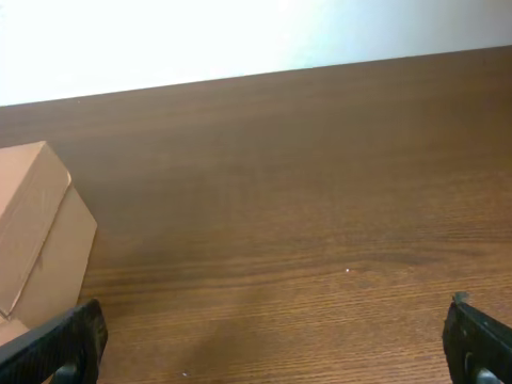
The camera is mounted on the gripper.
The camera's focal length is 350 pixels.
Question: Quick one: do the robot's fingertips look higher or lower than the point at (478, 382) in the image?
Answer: higher

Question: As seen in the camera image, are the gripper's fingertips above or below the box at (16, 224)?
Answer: below

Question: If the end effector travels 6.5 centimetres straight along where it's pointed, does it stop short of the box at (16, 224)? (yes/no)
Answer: yes

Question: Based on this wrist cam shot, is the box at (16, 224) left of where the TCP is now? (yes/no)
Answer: yes

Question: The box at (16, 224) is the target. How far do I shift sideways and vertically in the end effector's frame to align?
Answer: 16.8 centimetres to the left, 4.1 centimetres down

